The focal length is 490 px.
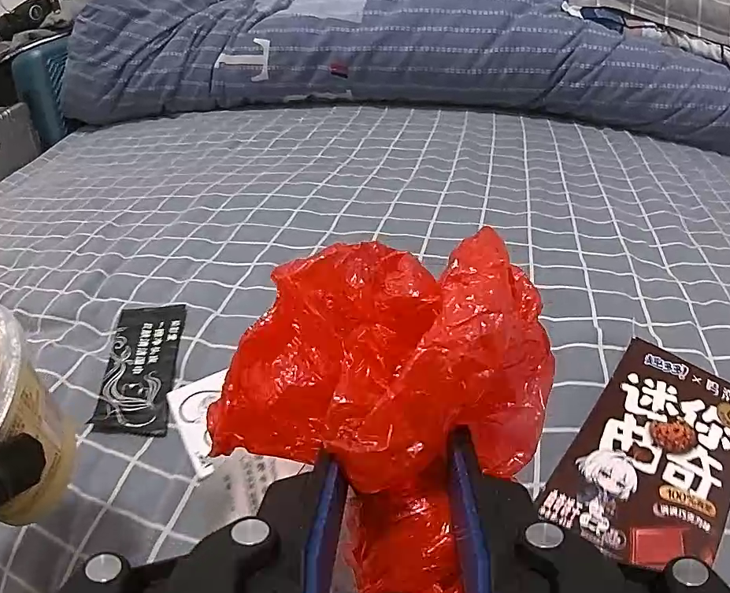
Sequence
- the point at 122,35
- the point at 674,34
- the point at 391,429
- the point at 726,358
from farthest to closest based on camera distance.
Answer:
the point at 122,35 → the point at 674,34 → the point at 726,358 → the point at 391,429

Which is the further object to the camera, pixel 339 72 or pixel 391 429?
pixel 339 72

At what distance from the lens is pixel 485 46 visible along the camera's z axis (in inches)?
29.33

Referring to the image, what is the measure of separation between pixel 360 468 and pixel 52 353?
37.2cm

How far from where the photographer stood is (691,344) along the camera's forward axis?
1.040 feet

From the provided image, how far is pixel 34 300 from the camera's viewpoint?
42.6 cm

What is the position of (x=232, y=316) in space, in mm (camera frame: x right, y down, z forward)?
(-107, 15, 383)

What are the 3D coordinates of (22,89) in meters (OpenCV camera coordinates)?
(-0.841, -0.512, 0.887)

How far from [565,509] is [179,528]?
202 mm

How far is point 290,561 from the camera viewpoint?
0.229 feet

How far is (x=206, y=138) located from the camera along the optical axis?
0.81 meters

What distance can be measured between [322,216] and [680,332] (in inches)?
14.62

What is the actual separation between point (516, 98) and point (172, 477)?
0.81 m

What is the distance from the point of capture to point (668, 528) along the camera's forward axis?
16.4cm

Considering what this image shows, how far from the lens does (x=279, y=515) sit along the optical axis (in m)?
0.08

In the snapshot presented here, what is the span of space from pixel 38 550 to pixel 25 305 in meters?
0.30

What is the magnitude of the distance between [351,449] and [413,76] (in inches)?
32.75

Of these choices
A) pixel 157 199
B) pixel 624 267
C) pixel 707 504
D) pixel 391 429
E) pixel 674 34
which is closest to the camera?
pixel 391 429

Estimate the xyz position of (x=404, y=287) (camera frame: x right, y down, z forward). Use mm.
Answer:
(9, -2, 117)

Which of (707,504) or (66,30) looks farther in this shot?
(66,30)

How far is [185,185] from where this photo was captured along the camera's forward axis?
639mm

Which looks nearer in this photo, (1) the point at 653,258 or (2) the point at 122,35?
(1) the point at 653,258

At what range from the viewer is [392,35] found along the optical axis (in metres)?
0.78
